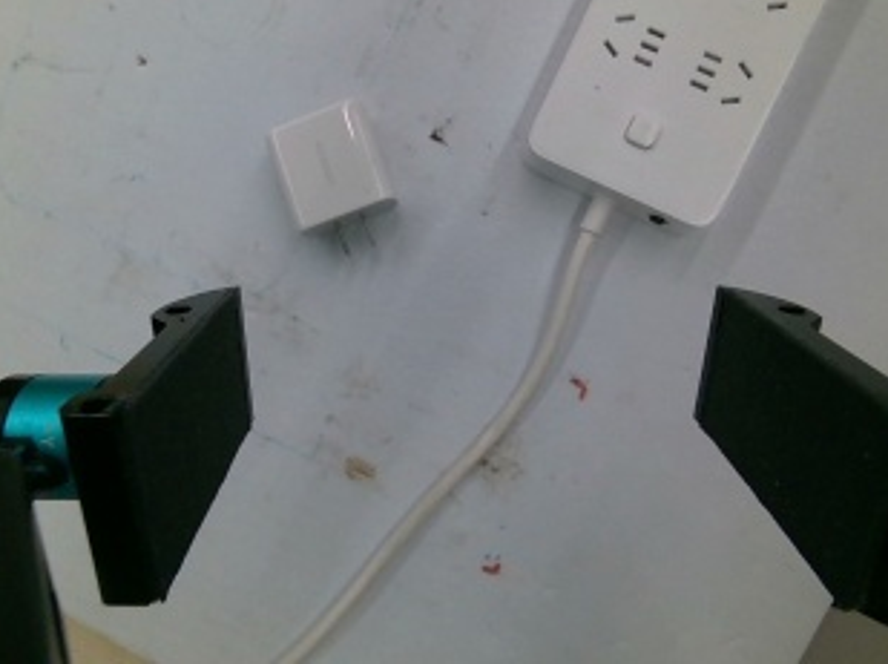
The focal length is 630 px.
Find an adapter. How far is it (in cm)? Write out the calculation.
Pixel: (331, 162)
Edge pixels: (309, 115), (347, 215)
Apparent span = sqrt((347 - 309)^2 + (215 - 115)^2) = 107 px
Physical span ≈ 4.8 cm
Distance = focal length * physical span / apparent span = 630 * 4.8 / 107 = 28.3 cm
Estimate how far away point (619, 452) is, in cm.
29.1
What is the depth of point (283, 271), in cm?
30.7
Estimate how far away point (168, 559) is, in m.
0.08
